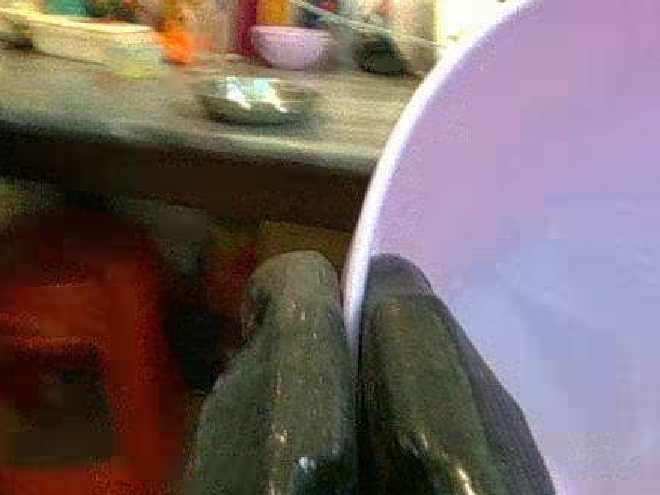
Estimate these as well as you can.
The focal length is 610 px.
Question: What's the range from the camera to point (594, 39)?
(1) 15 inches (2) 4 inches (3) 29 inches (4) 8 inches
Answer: 2

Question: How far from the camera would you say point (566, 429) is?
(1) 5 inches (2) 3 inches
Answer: 1

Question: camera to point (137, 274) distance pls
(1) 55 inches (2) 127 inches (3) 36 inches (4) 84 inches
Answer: 3

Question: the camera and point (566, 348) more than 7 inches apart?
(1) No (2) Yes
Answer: 1

